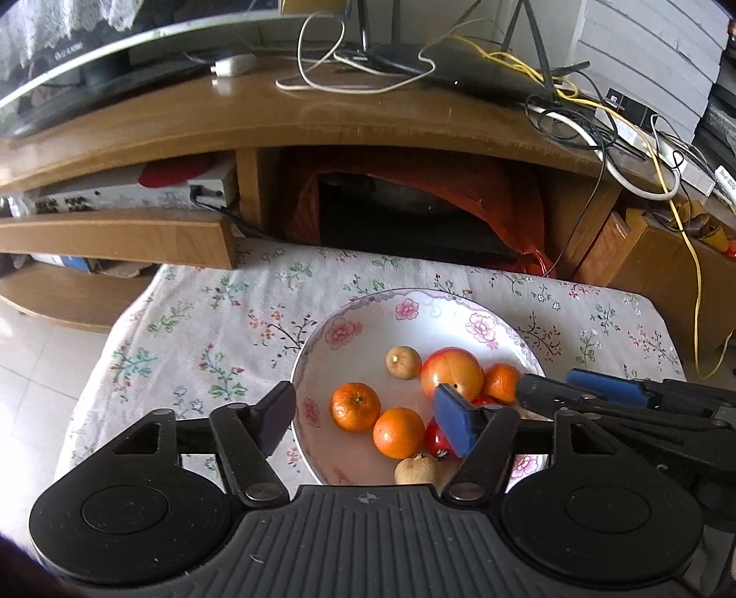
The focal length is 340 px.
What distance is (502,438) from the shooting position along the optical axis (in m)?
0.08

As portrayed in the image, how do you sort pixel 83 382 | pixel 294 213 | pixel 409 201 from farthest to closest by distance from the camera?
pixel 83 382 > pixel 409 201 > pixel 294 213

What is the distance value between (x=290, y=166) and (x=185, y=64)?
28.9 cm

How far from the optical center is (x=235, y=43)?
18.65 inches

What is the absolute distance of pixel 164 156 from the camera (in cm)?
22.6

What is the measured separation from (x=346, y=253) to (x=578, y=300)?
255mm

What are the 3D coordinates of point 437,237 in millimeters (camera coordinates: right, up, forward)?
(85, 89, 408)

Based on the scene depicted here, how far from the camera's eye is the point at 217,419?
90 mm

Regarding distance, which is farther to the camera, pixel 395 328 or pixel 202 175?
pixel 202 175

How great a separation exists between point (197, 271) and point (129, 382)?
0.13 meters

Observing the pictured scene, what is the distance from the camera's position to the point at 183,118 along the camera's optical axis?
0.808 ft

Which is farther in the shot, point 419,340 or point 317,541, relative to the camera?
point 419,340

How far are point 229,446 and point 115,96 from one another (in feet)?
1.71

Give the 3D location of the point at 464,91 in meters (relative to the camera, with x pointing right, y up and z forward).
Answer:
(0.110, 0.249, 0.321)

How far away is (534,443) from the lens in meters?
0.09

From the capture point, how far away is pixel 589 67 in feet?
1.36

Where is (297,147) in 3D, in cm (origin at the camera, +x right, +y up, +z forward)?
(-8.0, 18.8, 35.9)

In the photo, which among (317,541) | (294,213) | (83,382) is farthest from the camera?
(83,382)

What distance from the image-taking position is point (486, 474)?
66 mm

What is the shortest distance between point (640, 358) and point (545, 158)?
231 millimetres

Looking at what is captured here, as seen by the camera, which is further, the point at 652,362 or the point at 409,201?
the point at 409,201

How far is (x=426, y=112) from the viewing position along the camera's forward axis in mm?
268

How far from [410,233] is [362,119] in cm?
17.8
